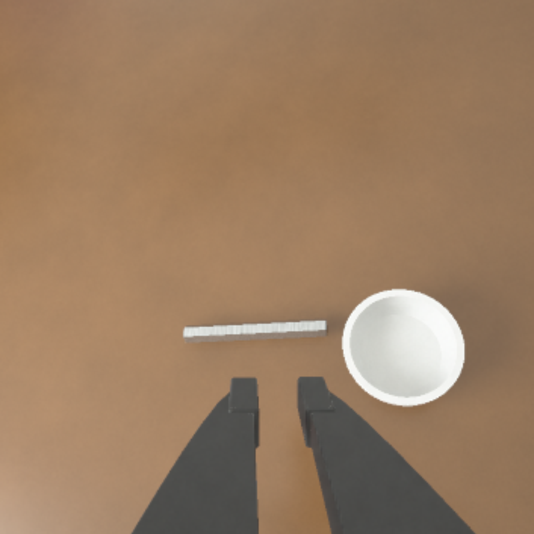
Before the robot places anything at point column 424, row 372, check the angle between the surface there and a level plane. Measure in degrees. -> 1
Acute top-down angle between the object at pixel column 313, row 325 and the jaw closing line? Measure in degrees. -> 1
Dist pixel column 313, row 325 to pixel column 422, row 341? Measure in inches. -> 2.1
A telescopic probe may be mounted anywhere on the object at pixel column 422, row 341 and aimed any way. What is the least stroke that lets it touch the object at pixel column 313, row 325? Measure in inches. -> 0.4
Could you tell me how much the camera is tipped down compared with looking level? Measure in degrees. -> 66
